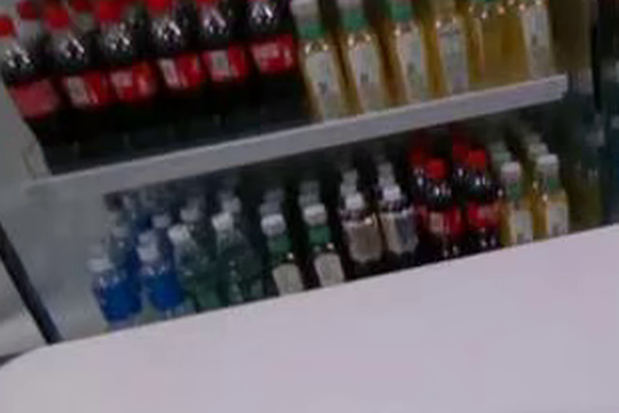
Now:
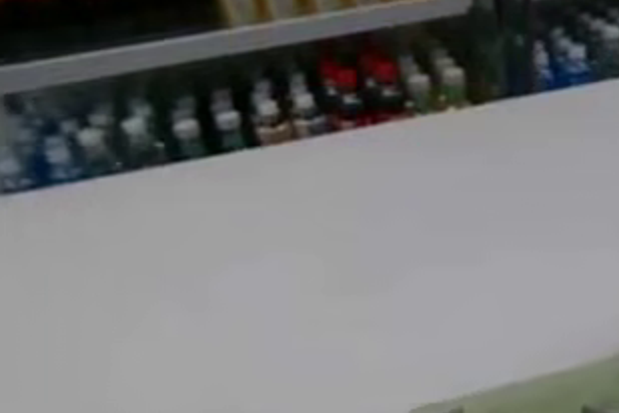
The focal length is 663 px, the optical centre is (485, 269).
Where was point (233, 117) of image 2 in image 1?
[320, 211]
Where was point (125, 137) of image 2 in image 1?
[213, 233]
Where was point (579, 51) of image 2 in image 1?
out of view
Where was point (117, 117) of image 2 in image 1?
[207, 212]
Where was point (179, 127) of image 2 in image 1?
[266, 222]
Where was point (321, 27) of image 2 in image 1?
[412, 118]
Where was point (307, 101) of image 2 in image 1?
[395, 193]
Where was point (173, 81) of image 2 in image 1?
[264, 173]
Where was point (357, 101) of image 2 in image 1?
[446, 191]
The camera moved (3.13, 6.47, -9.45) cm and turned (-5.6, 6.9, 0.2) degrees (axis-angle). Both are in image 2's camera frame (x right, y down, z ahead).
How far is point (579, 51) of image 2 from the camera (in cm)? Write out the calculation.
In image 1: out of view, so can't triangulate
Depth by eye ≈ 136.5 cm
